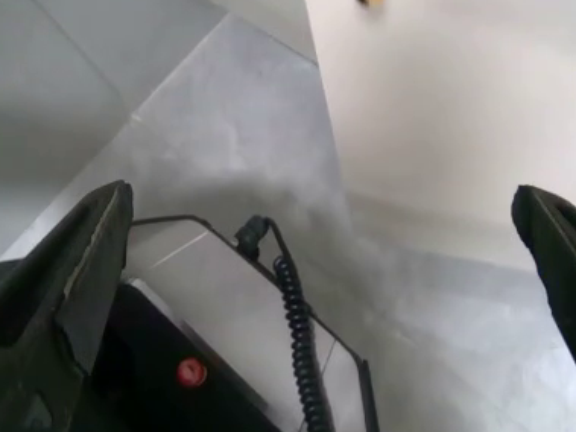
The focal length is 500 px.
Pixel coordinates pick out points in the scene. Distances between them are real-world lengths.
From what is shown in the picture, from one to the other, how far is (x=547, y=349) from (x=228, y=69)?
0.665 m

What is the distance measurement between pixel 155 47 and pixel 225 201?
272 mm

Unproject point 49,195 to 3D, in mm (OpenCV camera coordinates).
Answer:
(-405, -35, 839)

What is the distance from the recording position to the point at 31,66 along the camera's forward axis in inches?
26.24

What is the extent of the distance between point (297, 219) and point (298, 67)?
27.5cm

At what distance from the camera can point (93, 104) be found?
781mm

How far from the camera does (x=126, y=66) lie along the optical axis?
780 mm

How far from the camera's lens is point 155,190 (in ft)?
2.789

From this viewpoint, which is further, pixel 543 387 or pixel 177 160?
pixel 177 160

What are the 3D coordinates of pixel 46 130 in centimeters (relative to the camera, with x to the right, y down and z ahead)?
(-36.8, -13.1, 75.1)

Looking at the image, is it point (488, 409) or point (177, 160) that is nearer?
point (488, 409)

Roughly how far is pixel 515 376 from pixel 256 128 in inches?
21.10

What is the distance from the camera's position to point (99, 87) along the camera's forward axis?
769mm

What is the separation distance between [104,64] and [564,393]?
0.778 meters

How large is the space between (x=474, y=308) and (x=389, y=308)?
114 mm

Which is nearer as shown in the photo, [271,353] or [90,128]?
[271,353]

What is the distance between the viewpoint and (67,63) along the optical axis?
701 millimetres

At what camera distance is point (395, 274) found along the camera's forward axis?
2.335ft

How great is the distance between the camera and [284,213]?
0.785 metres

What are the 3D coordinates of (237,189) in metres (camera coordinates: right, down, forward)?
(-0.083, -0.044, 0.816)

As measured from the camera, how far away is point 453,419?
0.638 meters
